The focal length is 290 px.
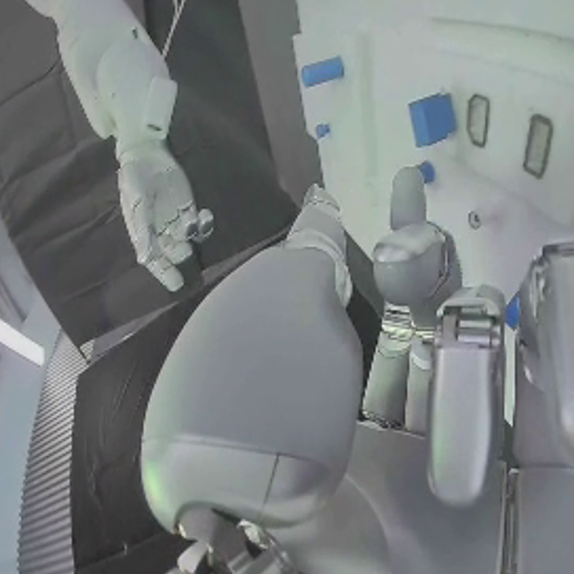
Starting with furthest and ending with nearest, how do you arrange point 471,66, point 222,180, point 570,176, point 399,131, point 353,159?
point 222,180, point 353,159, point 399,131, point 471,66, point 570,176

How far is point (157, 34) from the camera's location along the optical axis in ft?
2.626

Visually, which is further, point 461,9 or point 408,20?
point 408,20

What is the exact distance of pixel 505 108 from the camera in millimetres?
99

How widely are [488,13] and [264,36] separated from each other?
484 millimetres

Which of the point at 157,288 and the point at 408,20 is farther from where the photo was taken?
the point at 157,288

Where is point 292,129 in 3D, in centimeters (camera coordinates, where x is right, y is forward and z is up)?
(0.3, 50.4, 23.0)

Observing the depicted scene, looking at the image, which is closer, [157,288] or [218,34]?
[218,34]

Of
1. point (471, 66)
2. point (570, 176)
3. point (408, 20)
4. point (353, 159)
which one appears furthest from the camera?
point (353, 159)

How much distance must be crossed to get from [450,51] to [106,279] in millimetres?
1470

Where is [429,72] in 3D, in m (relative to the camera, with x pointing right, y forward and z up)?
(0.083, 0.142, 0.106)

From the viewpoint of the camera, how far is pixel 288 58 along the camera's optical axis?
39.4cm

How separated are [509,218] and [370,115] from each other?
14.5 cm

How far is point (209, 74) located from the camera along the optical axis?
0.975 meters

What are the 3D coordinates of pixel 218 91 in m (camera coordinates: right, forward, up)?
(-0.291, 1.022, 0.592)

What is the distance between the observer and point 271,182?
1.332 m

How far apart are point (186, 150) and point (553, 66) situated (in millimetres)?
1257

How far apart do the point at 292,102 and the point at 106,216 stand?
3.216 ft

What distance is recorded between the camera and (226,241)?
1477mm

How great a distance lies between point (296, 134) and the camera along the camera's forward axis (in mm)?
487

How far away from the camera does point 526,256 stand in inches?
4.93

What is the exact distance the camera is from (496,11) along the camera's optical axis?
0.080m

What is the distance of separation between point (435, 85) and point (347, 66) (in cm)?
10.4
